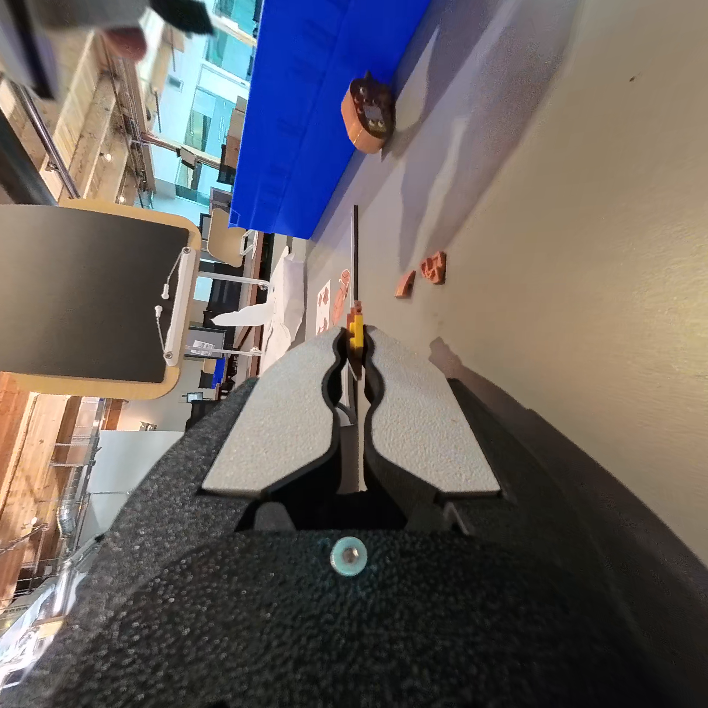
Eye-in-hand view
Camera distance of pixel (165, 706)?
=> Depth: 3.6 centimeters.
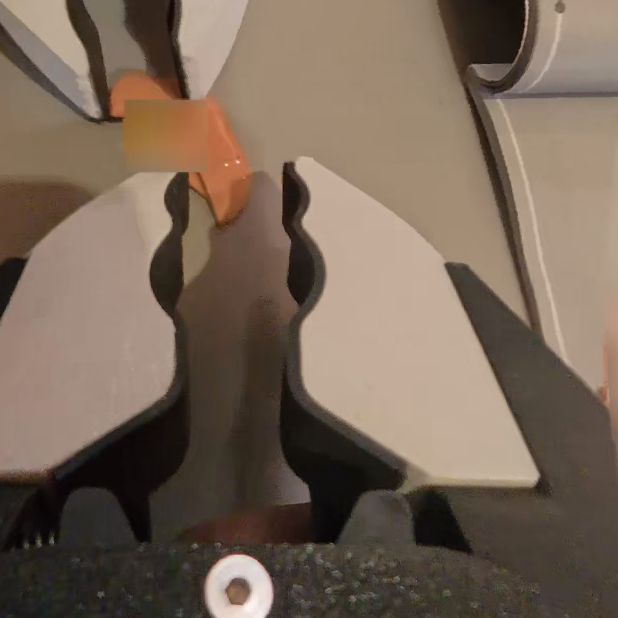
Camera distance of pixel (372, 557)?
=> Depth: 5.8 centimeters.
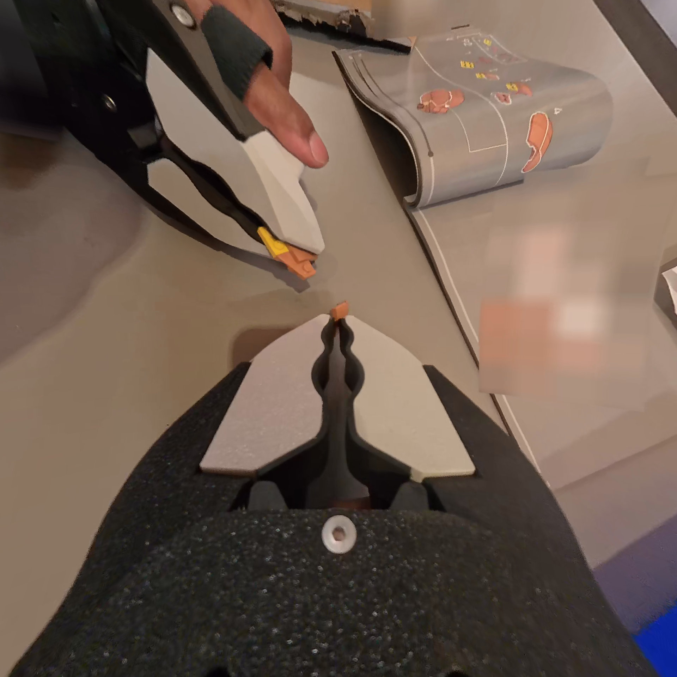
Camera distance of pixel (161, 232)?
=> Depth: 18.2 centimeters.
